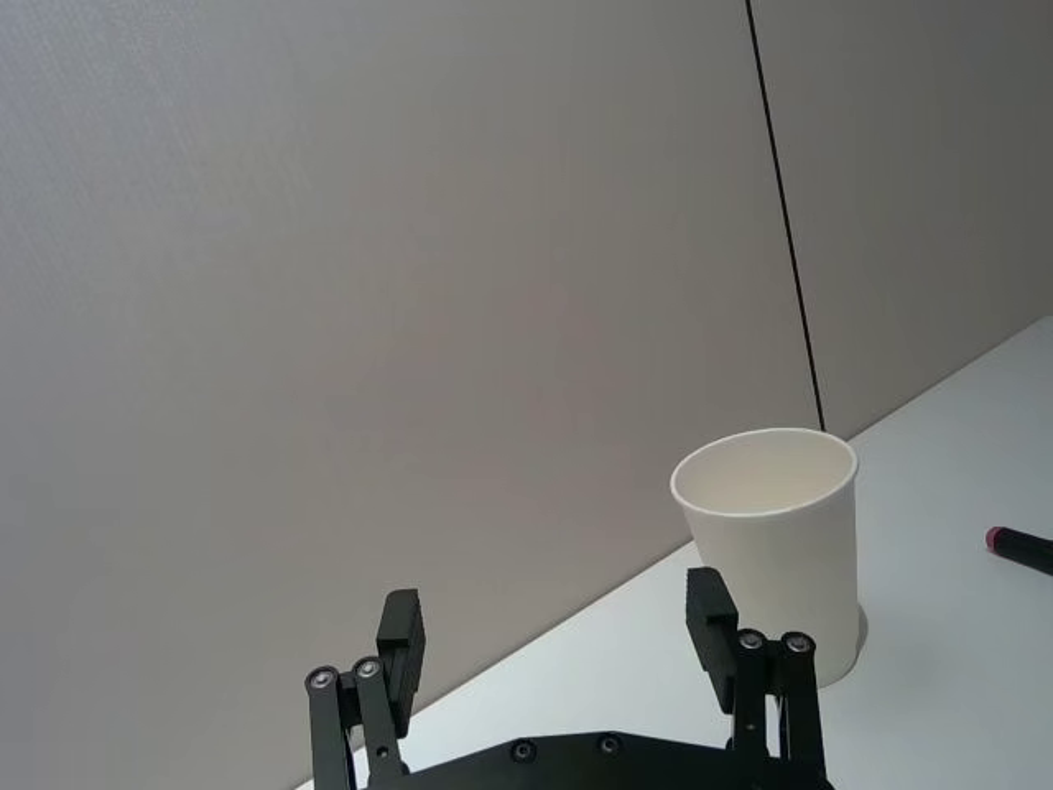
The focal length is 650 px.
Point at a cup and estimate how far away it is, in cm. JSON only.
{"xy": [772, 545], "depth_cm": 28.0}
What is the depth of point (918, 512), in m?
0.422
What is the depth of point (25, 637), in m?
0.287
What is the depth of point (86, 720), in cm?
30.2
